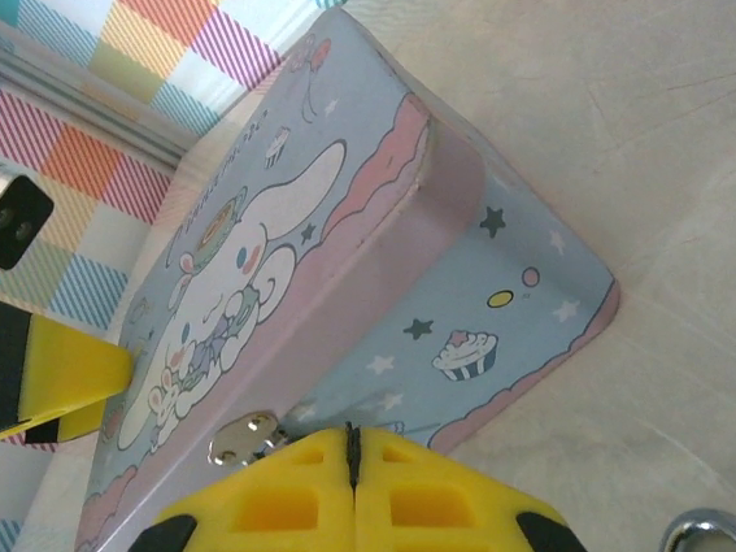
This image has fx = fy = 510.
Does the camera see point (306, 378) from a shorter distance than point (441, 414)? True or false?
Answer:
True.
Does the camera see point (296, 301) from a shorter distance than point (364, 413)? True or false?
Answer:
True.
So how far away from us is point (199, 392) in this picture? Reply in plain English.
Answer:
The photo places point (199, 392) at a depth of 5.2 in.
Work out how far point (715, 252) is from the camera's viewpoint. Reply in plain English.
Answer:
Point (715, 252) sits 4.9 in from the camera.
how far away is point (565, 499) from the camera in this shot
Reply in plain English.
Answer:
In camera coordinates, point (565, 499) has a depth of 5.0 in.
Point (364, 413) from point (715, 252), distance? Reply in plain English.
Answer:
The distance from point (364, 413) to point (715, 252) is 3.7 in.
